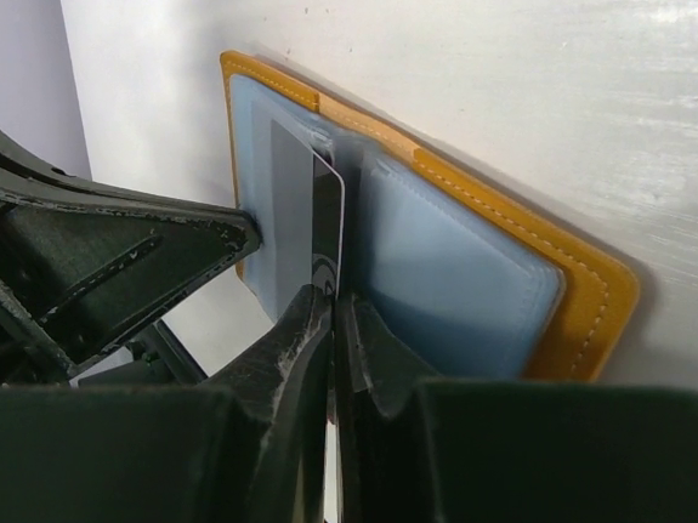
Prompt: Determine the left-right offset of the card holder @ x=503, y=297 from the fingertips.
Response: Probably 0.035 metres right.

